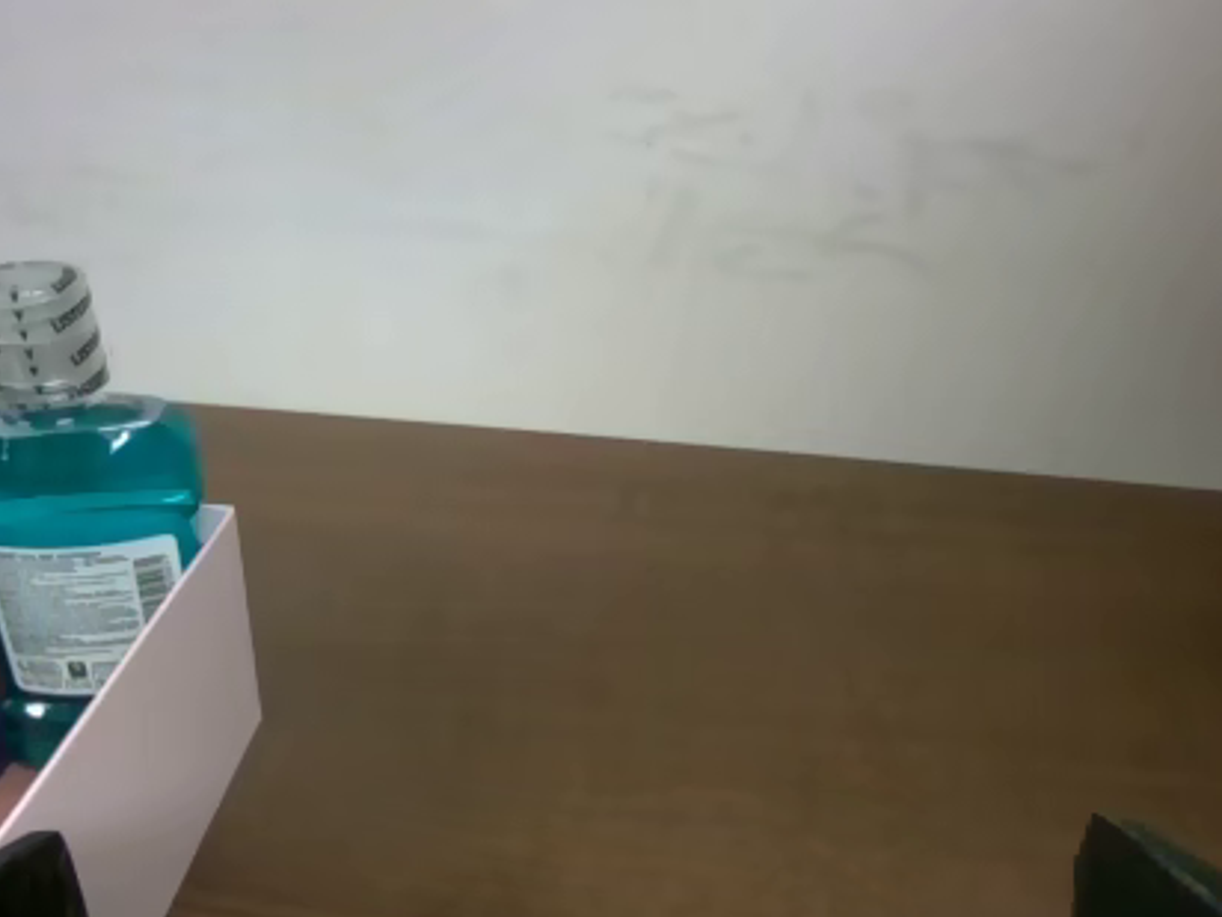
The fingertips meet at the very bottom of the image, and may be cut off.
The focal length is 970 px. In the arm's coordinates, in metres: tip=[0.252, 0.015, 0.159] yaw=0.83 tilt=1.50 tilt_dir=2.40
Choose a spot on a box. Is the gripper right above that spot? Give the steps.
Box: pixel (126, 790)
Spot straight below the gripper: below the picture
Gap right in the picture ≈ -0.107 m
Gap up in the picture ≈ 0.124 m
Picture right, in the arm's axes = (cos(yaw), sin(yaw)) = (cos(0.83), sin(0.83)) = (0.675, 0.738)
Picture up, in the arm's axes = (-sin(yaw), cos(yaw)) = (-0.738, 0.675)
Move = gap right * picture right + gap up * picture up = -0.107 * (0.675, 0.738) + 0.124 * (-0.738, 0.675) = (-0.164, 0.005) m
Target = tip + move = (0.252, 0.015) + (-0.164, 0.005) = (0.088, 0.020) m
Length of the move = sqrt((-0.164)^2 + 0.005^2) = 0.164 m
Lined up (within 0.02 m)? 0.164 >= 0.02, so no
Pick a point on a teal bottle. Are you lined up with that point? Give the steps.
Teal bottle: pixel (60, 458)
Spot straight below the gripper: below the picture
Gap right in the picture ≈ -0.139 m
Gap up in the picture ≈ 0.186 m
Picture right, in the arm's axes = (cos(yaw), sin(yaw)) = (cos(0.83), sin(0.83)) = (0.675, 0.738)
Picture up, in the arm's axes = (-sin(yaw), cos(yaw)) = (-0.738, 0.675)
Move = gap right * picture right + gap up * picture up = -0.139 * (0.675, 0.738) + 0.186 * (-0.738, 0.675) = (-0.231, 0.023) m
Target = tip + move = (0.252, 0.015) + (-0.231, 0.023) = (0.021, 0.038) m
Length of the move = sqrt((-0.231)^2 + 0.023^2) = 0.232 m
Lined up (within 0.02 m)? 0.232 >= 0.02, so no
